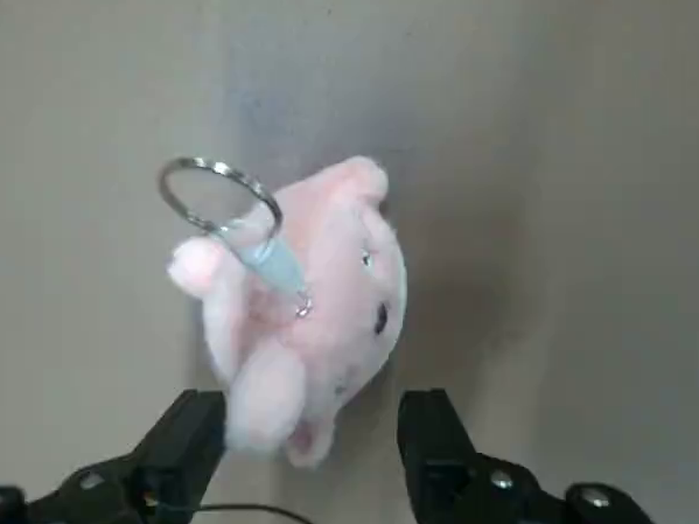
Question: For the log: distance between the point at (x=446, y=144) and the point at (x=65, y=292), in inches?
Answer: Around 7 inches

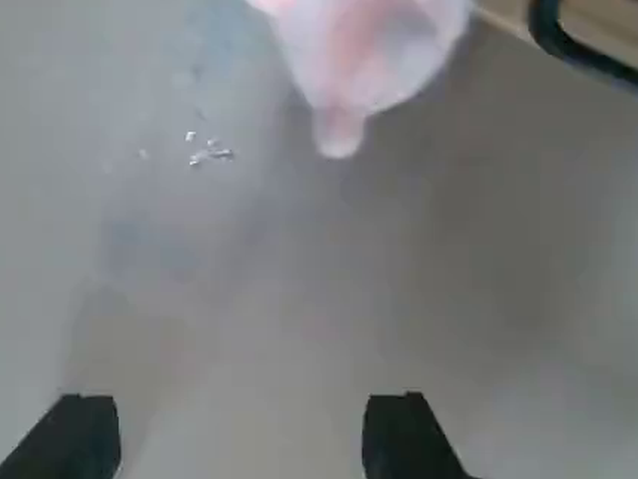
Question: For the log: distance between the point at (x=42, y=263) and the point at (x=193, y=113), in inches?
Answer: Around 8 inches

